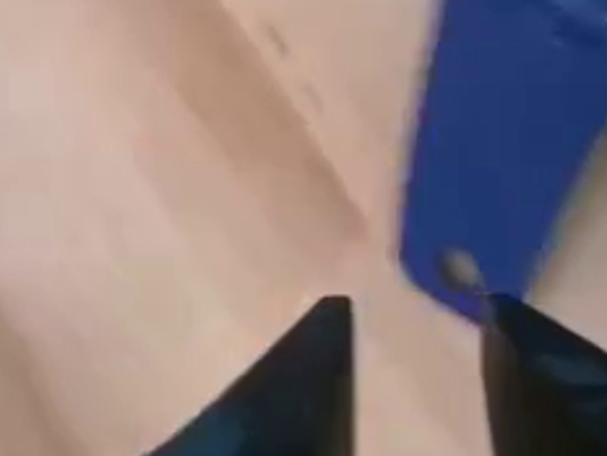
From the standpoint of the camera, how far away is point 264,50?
7.60 inches

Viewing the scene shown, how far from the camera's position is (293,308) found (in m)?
0.201

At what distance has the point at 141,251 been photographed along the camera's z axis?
0.747ft

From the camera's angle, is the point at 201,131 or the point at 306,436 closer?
the point at 306,436

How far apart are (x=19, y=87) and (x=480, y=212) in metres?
0.150

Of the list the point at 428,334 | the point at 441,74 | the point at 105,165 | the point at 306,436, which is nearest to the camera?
the point at 306,436

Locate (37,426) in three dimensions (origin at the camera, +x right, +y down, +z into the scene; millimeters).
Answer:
(-81, 60, 268)

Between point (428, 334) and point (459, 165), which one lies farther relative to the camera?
point (428, 334)

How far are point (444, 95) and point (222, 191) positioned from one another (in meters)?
0.072

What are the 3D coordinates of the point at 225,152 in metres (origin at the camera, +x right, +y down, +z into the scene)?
(-0.018, -0.018, 0.205)

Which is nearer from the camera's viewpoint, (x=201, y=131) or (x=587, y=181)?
(x=587, y=181)

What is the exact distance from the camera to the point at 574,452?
0.075m

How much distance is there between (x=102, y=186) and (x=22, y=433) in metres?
0.092

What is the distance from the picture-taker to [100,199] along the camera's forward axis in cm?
23.3

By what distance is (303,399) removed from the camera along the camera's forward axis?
76mm

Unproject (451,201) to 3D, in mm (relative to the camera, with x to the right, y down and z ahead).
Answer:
(29, -5, 161)

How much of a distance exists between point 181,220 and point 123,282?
0.029 meters

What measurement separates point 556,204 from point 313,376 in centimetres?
8.2

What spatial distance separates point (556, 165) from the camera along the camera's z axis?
0.144 metres

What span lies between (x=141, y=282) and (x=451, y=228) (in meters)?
0.098

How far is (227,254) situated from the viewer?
209 mm

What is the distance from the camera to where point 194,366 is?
0.730 feet

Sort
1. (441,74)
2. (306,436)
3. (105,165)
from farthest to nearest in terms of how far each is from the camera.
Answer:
(105,165)
(441,74)
(306,436)
